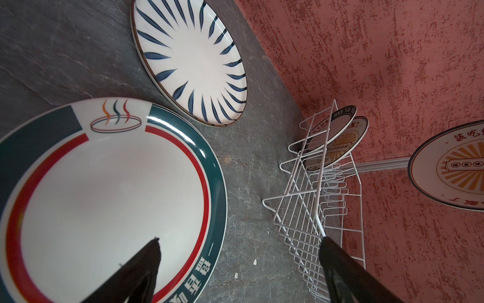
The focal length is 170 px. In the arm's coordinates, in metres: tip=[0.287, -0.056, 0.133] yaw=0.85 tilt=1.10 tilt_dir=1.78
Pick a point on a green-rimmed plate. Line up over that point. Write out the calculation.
Green-rimmed plate: at (111, 177)
Spot straight below the gripper: (149, 234)
Offset right in the image ≈ -0.040 m
Offset up in the image ≈ 0.046 m
Image right, in the arm's axes = (cos(yaw), sin(yaw)) = (cos(0.85), sin(0.85)) = (0.660, 0.751)
Image up, in the arm's axes = (-sin(yaw), cos(yaw)) = (-0.751, 0.660)
Move = offset right × image right + offset up × image up = -0.040 × (0.660, 0.751) + 0.046 × (-0.751, 0.660) = (-0.061, 0.000) m
Goal = tip + move = (0.287, -0.056) + (-0.061, 0.000) = (0.226, -0.056) m
Length of the move = √((-0.061)² + 0.000²) = 0.061 m
Lined up already (within 0.02 m)? 0.061 ≥ 0.02, so no
